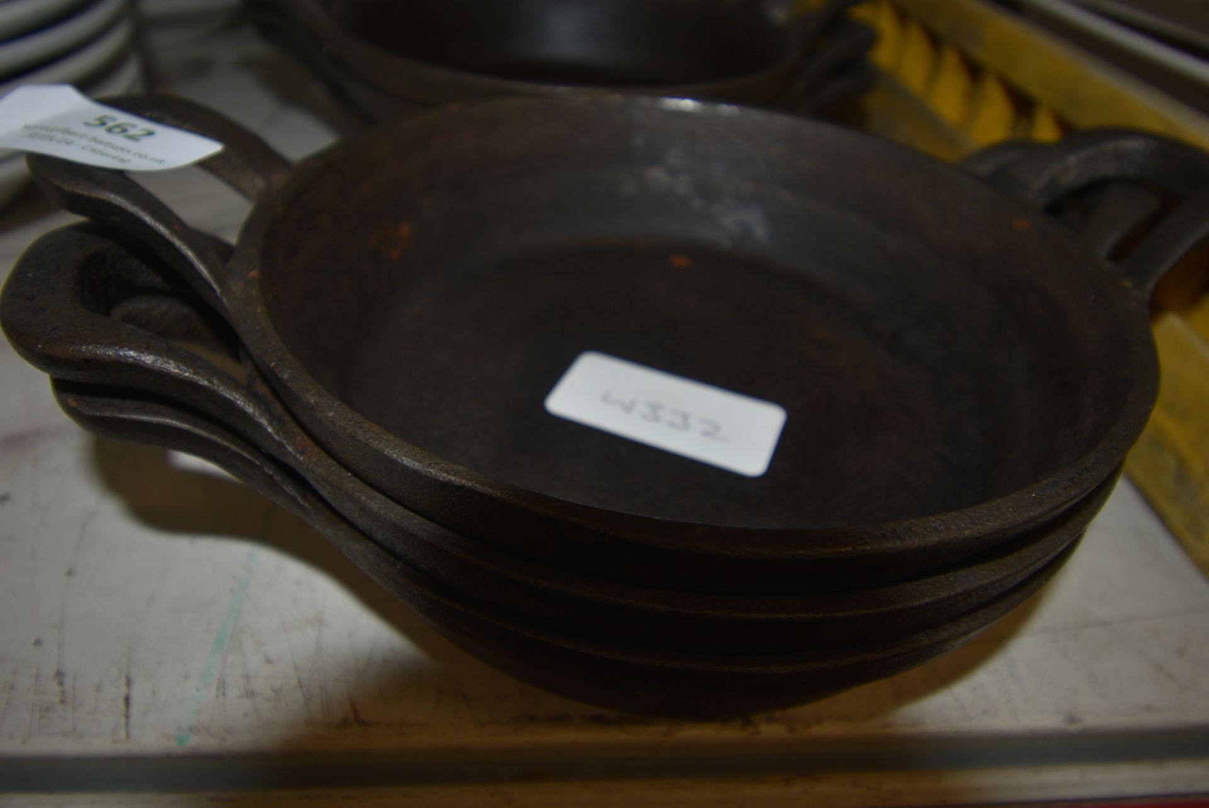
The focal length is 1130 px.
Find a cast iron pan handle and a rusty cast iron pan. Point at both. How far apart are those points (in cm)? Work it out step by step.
Cast iron pan handle: at (147, 208), depth ≈ 17.4 cm
Rusty cast iron pan: at (122, 344), depth ≈ 15.9 cm
Offset across the image ≈ 2.2 cm
Depth offset = 17.4 - 15.9 = 1.5 cm
Total distance = √(offset across the image² + depth offset²) = √(2.2² + 1.5²) = 2.7 cm
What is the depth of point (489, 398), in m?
0.22
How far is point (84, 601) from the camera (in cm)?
20.0
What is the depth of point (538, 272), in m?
0.26
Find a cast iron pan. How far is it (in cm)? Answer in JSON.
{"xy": [541, 650], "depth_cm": 15.2}
